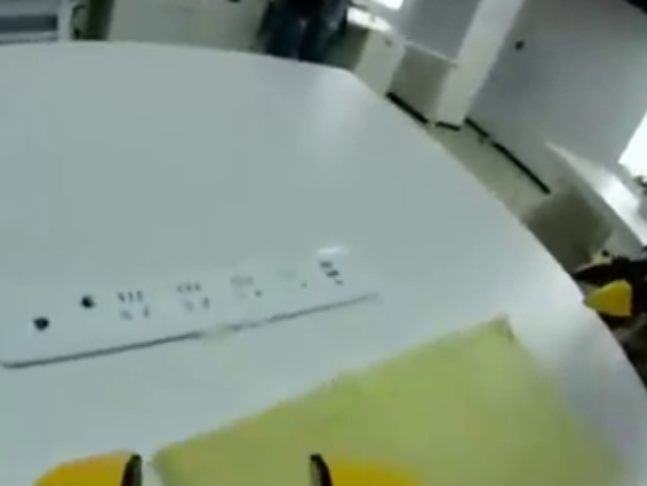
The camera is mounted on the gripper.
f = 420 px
the white socket panel located at (179, 300) vs the spot at pixel (240, 6) closest: the white socket panel located at (179, 300)
the spot at pixel (549, 71) depth beyond the yellow garment located at (406, 447): 363.8cm
the spot at pixel (496, 406) depth: 31.1cm
camera-to-spot at pixel (358, 370) distance: 28.3cm
depth reading for the spot at pixel (199, 75): 59.2cm
the yellow garment located at (406, 447) to the white socket panel located at (179, 300) straight line: 17.9cm
